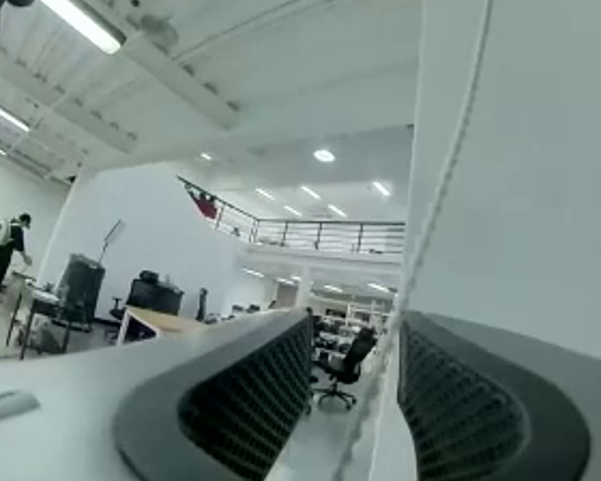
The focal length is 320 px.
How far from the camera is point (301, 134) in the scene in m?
1.986

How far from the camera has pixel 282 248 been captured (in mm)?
4798

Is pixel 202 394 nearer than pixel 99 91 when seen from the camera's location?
Yes

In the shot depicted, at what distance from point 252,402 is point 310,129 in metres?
1.952

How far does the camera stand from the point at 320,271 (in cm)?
475.7

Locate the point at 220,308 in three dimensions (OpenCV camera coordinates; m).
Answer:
(-1.208, 1.027, 5.001)

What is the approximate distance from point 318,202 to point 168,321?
237.3 cm

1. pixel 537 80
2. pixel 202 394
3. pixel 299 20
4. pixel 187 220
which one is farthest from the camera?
pixel 187 220

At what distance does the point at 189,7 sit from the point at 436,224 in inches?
72.52

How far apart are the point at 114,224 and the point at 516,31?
484.1cm

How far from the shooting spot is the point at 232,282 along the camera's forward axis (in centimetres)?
510.1

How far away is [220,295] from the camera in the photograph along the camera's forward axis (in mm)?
5018

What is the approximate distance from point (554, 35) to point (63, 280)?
4.601 m

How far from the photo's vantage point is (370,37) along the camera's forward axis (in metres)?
1.346

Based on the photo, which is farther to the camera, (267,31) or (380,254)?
(380,254)

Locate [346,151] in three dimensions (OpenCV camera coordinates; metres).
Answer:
(0.510, -0.999, 3.528)

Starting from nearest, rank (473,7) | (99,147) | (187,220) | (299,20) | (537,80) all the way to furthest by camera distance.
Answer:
1. (537,80)
2. (473,7)
3. (299,20)
4. (99,147)
5. (187,220)

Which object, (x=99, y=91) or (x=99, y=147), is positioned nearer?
(x=99, y=91)

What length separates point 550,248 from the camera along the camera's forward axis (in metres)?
0.152

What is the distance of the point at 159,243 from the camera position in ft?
14.952

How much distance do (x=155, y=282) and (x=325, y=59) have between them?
3912 mm

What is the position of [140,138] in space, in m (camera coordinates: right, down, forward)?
(-1.722, -1.003, 3.218)

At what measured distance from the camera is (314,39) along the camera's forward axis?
1.458m
